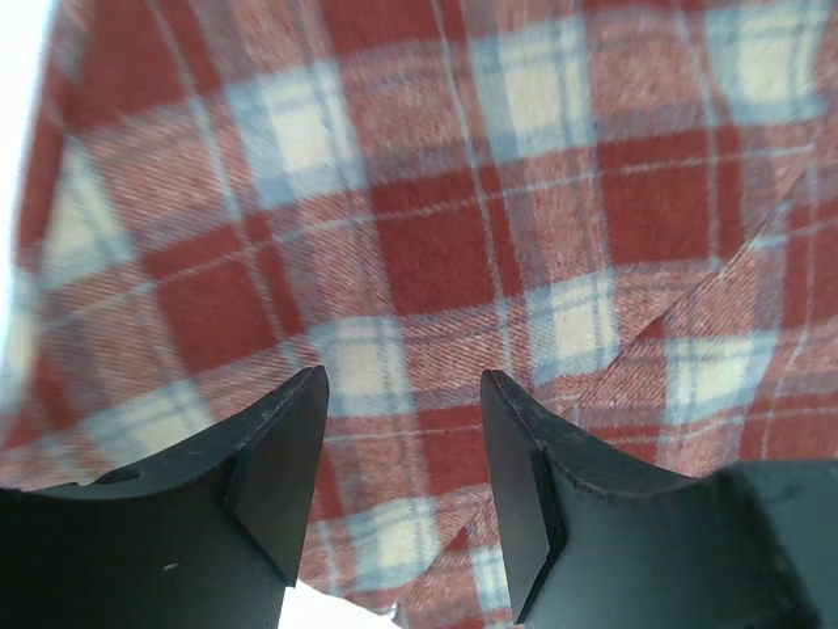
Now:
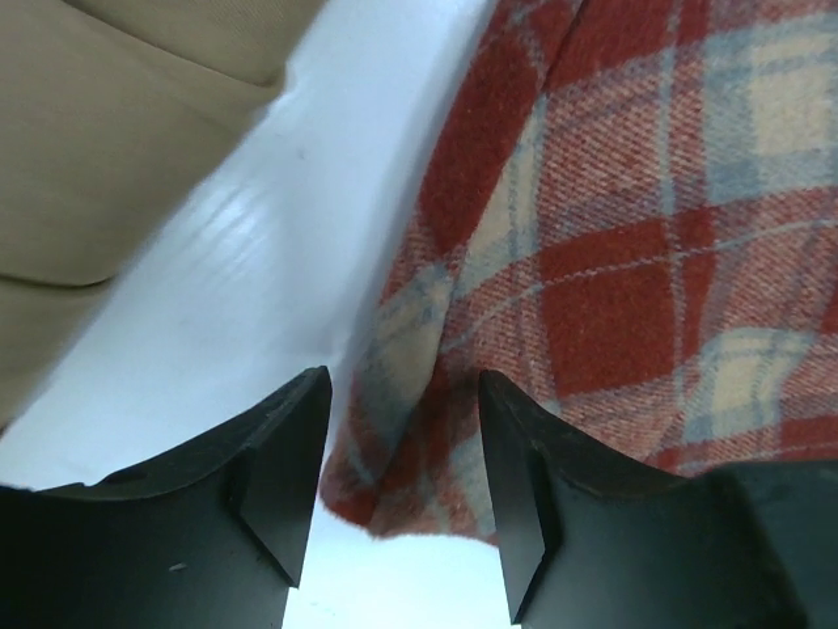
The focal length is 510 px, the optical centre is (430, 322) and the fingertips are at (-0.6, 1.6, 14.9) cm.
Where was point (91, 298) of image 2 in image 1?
out of view
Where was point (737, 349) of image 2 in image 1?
[353, 336]
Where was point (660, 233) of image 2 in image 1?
[232, 234]
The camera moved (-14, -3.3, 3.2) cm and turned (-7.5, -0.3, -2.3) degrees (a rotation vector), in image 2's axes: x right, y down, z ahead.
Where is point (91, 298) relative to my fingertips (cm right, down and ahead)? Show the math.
Same point in image 1: out of view, so can't triangulate
Depth by eye ≈ 13.4 cm
Right of the camera ≈ -9.1 cm
Down from the camera ≈ -0.6 cm
From the fingertips = (right, down, depth) − fingertips = (-9.1, -0.6, 13.4) − (-0.6, 1.6, 14.9) = (-8.5, -2.2, -1.5) cm
Would closing now pinch that exact spot? no
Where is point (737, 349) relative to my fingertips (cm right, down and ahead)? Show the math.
Same point in image 1: (353, 336)
Lens distortion: small
Without the rotation = (353, 336) rotated by (7.5, 0.3, 2.3) degrees = (356, 266)
Shift in x = 356 − 737 = -381 px
Pixels from centre = 356 − 430 = -74 px
Depth = (focal length × move right − pixels from centre × move ahead) ÷ shift = (510 × (-14) − (-74) × 3.2) ÷ (-381) = (-7140 − (-236.8)) ÷ (-381) = -6903.2 ÷ (-381) = 18.1 cm
Right of the camera = (x − centre x) × depth ÷ focal length = (737 − 430) × 18.1 ÷ 510 = 10.9 cm
Down from the camera = (y − centre y) × depth ÷ focal length = (349 − 322) × 18.1 ÷ 510 = 1.0 cm
From the fingertips = (right, down, depth) − fingertips = (10.9, 1.0, 18.1) − (-0.6, 1.6, 14.9) = (11.5, -0.6, 3.2) cm
Would closing now pinch that exact spot? no
